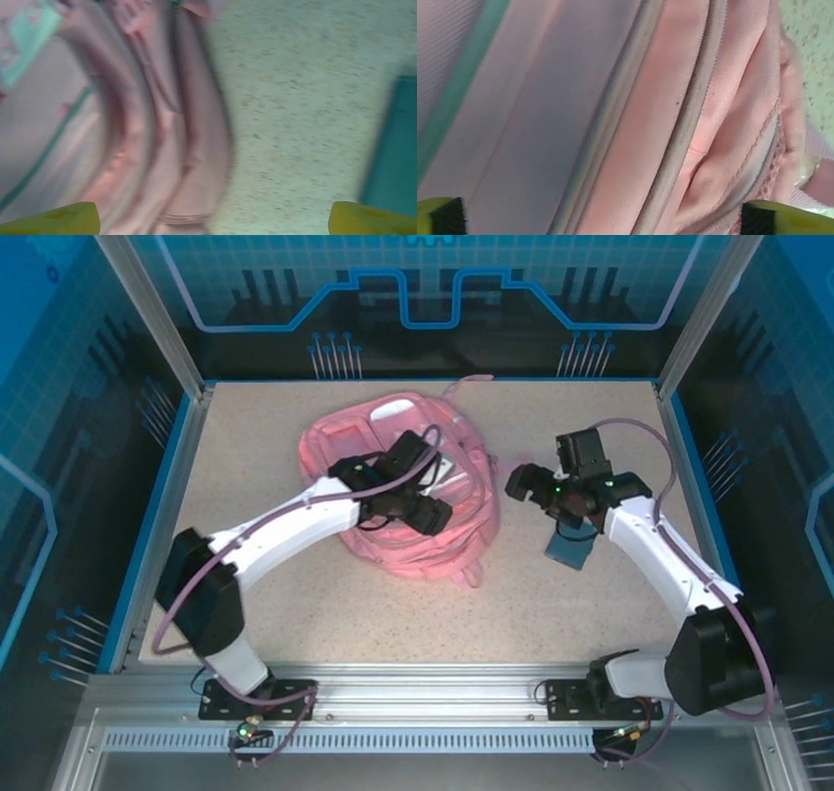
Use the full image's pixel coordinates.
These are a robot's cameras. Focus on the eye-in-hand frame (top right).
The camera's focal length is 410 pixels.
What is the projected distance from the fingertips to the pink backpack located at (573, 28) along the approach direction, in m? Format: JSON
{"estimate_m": 0.074}

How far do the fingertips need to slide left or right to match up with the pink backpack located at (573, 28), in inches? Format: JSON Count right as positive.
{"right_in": -0.4}

